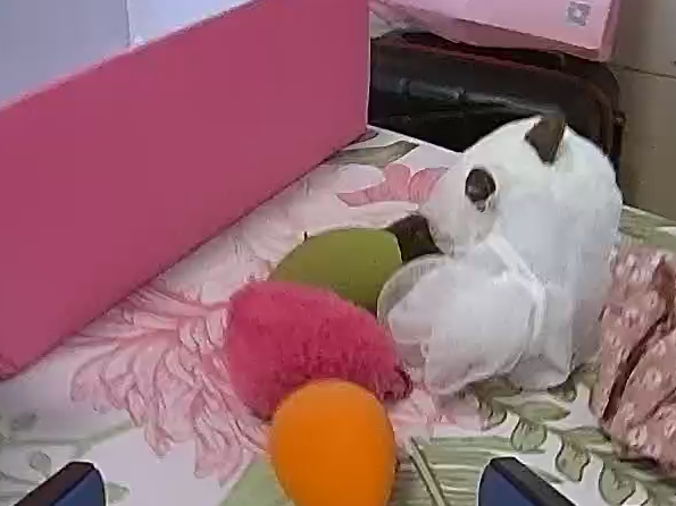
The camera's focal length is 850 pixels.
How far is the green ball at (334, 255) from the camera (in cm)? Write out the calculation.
Actual size: about 4.0 cm
Endpoints: (300, 244), (391, 275)
Apparent size = sqrt((391 - 300)^2 + (275 - 244)^2) = 96 px
Distance from the camera = focal length * actual size / apparent size = 850 * 4.0 / 96 = 35.4 cm
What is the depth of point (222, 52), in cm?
36.8
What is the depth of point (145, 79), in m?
0.334
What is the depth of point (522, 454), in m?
0.285
